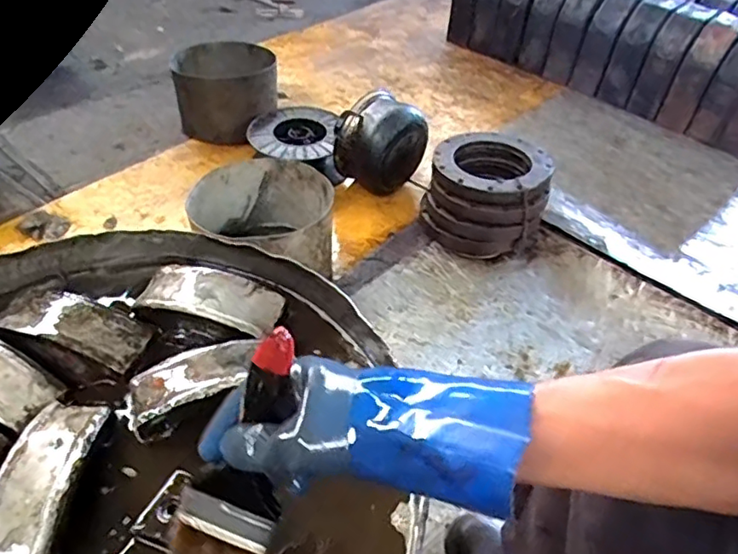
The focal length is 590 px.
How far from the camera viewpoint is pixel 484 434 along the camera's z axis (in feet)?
1.062

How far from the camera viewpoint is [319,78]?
6.076 ft

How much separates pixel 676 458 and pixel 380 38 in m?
2.071

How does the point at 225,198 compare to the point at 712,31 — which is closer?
the point at 225,198

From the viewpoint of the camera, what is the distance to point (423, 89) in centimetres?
186.7

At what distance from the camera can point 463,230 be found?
4.015 feet

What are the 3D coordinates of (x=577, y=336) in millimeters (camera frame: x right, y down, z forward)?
(405, 115, 1144)

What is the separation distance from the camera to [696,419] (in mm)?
329

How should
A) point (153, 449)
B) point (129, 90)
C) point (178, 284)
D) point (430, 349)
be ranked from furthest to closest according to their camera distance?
point (129, 90)
point (430, 349)
point (178, 284)
point (153, 449)

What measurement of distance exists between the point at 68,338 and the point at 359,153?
878mm

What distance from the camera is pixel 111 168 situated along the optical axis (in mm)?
1456

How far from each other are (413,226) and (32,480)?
96.0cm

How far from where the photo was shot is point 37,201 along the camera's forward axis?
1.356 meters

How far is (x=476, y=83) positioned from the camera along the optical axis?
1942 millimetres

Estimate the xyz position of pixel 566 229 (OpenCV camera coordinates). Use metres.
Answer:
(0.456, -0.109, 1.358)

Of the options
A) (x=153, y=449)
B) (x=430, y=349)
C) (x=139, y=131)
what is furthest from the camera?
(x=139, y=131)

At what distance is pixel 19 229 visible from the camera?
1257 millimetres

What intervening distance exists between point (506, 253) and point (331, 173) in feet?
1.596

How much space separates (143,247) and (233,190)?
0.554m

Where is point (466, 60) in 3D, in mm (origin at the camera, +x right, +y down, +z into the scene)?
(344, -762, 2074)

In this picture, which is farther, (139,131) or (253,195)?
(139,131)

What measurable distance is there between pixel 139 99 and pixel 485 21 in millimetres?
1156
